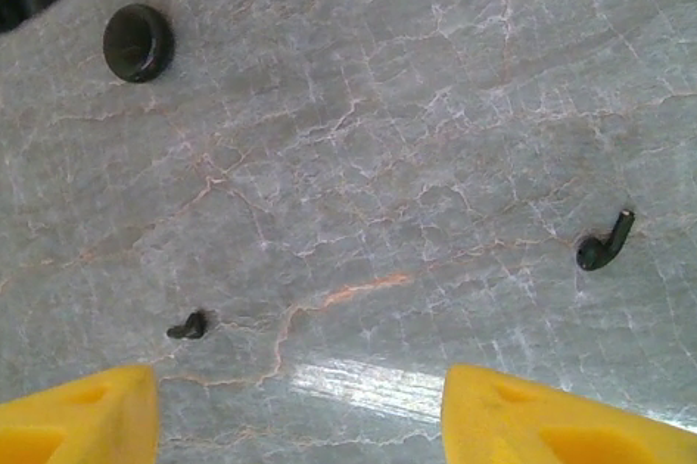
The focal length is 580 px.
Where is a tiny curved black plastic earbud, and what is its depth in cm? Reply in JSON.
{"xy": [594, 254], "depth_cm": 25.8}
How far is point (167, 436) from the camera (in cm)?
39.0
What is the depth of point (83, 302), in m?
0.42
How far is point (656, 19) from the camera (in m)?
0.25
